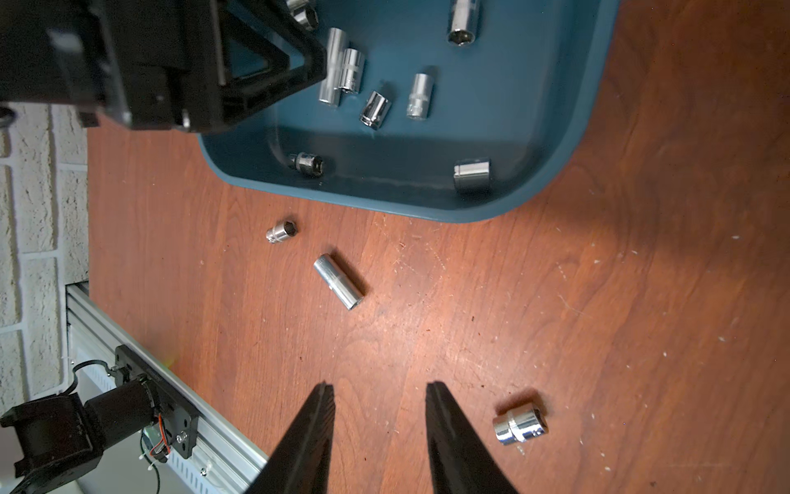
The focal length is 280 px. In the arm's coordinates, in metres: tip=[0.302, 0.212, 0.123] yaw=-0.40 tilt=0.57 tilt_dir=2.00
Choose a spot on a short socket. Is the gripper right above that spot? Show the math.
Short socket: pixel (418, 105)
Spot straight below the gripper: (454, 306)
Error right in the image ~ -0.025 m
Error up in the image ~ 0.127 m
Image right, in the arm's axes = (cos(yaw), sin(yaw)) = (cos(-0.40), sin(-0.40)) = (0.921, -0.389)
Image up, in the arm's axes = (-sin(yaw), cos(yaw)) = (0.389, 0.921)
Move = error right * image right + error up * image up = -0.025 * (0.921, -0.389) + 0.127 * (0.389, 0.921) = (0.026, 0.127) m
Target = tip + move = (0.302, 0.212) + (0.026, 0.127) = (0.328, 0.339) m
Length of the move = sqrt(0.026**2 + 0.127**2) = 0.130 m
Lined up (within 0.02 m)? 0.130 >= 0.02, so no
